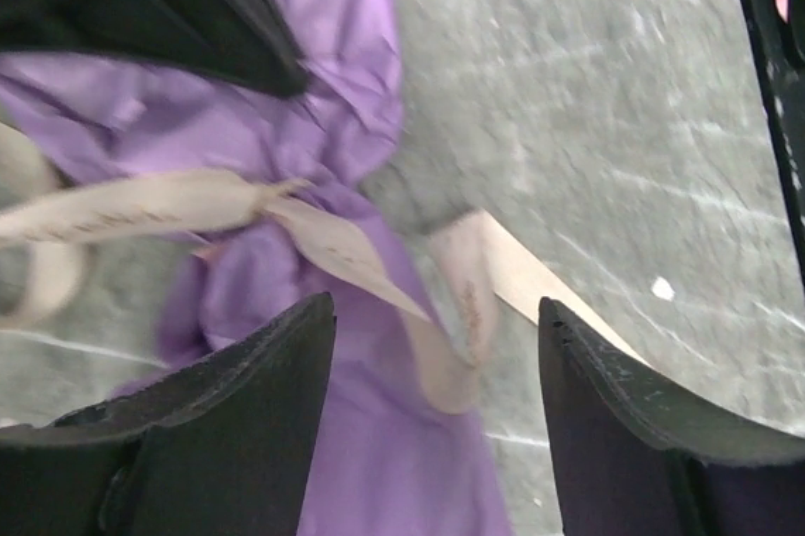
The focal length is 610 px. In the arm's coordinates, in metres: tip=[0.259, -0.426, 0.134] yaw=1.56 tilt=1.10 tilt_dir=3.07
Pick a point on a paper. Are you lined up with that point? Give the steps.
Paper: at (343, 490)
Spot straight below the gripper: (414, 330)
Gap right in the image ≈ -0.024 m
Gap up in the image ≈ -0.060 m
Image right, in the arm's axes = (cos(yaw), sin(yaw)) = (cos(1.56), sin(1.56)) = (0.011, 1.000)
Image up, in the arm's axes = (-sin(yaw), cos(yaw)) = (-1.000, 0.011)
Move = gap right × image right + gap up × image up = -0.024 × (0.011, 1.000) + (-0.060) × (-1.000, 0.011) = (0.060, -0.025) m
Goal = tip + move = (0.259, -0.426) + (0.060, -0.025) = (0.319, -0.451) m
Distance to move = √(0.060² + (-0.025)²) = 0.065 m
Lined up (within 0.02 m)? 0.065 ≥ 0.02, so no
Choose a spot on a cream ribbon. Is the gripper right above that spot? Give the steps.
Cream ribbon: at (117, 209)
Spot straight below the gripper: (414, 330)
Gap right in the image ≈ -0.103 m
Gap up in the image ≈ 0.037 m
Image right, in the arm's axes = (cos(yaw), sin(yaw)) = (cos(1.56), sin(1.56)) = (0.011, 1.000)
Image up, in the arm's axes = (-sin(yaw), cos(yaw)) = (-1.000, 0.011)
Move = gap right × image right + gap up × image up = -0.103 × (0.011, 1.000) + 0.037 × (-1.000, 0.011) = (-0.038, -0.103) m
Goal = tip + move = (0.259, -0.426) + (-0.038, -0.103) = (0.221, -0.529) m
Distance to move = √((-0.038)² + (-0.103)²) = 0.110 m
Lined up (within 0.02 m)? 0.110 ≥ 0.02, so no
